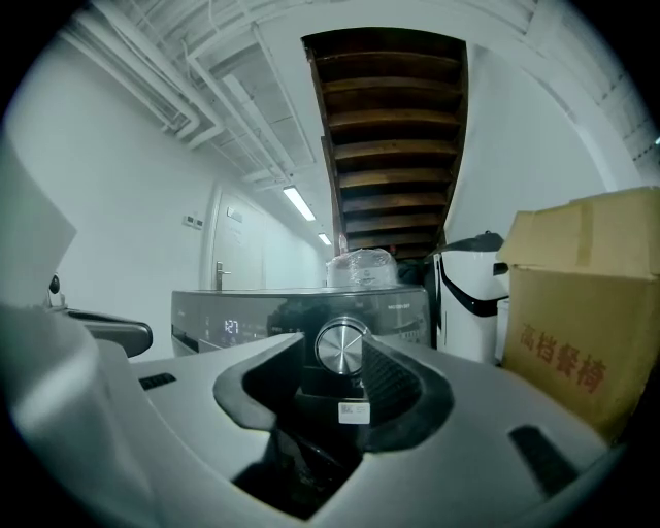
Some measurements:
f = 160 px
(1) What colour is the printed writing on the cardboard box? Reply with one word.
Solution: Red
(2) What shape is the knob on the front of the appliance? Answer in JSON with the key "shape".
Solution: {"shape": "round"}
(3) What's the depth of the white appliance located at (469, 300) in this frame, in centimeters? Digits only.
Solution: 74.0
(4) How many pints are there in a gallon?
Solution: 8 pints
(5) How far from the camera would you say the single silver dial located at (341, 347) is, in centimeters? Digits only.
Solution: 15.4
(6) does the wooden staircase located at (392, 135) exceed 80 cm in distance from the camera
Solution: Yes.
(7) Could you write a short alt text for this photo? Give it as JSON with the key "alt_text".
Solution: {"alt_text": "Fisheye view from a gripper facing an appliance with a control knob, with a cardboard box to the right and wooden stairs overhead"}
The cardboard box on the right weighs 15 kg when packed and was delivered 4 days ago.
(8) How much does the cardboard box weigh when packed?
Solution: The cardboard box weighs 15 kg when packed.
